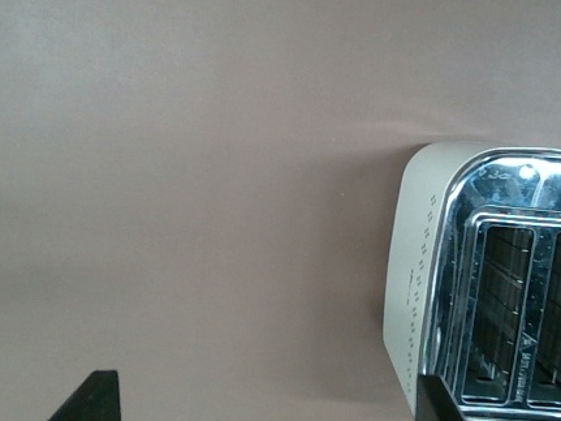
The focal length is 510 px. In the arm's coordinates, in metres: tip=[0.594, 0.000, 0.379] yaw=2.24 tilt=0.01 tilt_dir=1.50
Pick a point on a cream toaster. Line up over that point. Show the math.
Cream toaster: pixel (522, 303)
Where the gripper would land: (288, 213)
Gap right in the picture ~ 0.179 m
Gap up in the picture ~ -0.047 m
Picture right, in the arm's axes = (cos(yaw), sin(yaw)) = (cos(2.24), sin(2.24)) = (-0.620, 0.784)
Picture up, in the arm's axes = (-sin(yaw), cos(yaw)) = (-0.784, -0.620)
Move = gap right * picture right + gap up * picture up = 0.179 * (-0.620, 0.784) + (-0.047) * (-0.784, -0.620) = (-0.074, 0.169) m
Target = tip + move = (0.594, 0.000) + (-0.074, 0.169) = (0.520, 0.169) m
Length of the move = sqrt((-0.074)**2 + 0.169**2) = 0.184 m
Lined up before moving (within 0.02 m)? 0.184 >= 0.02, so no
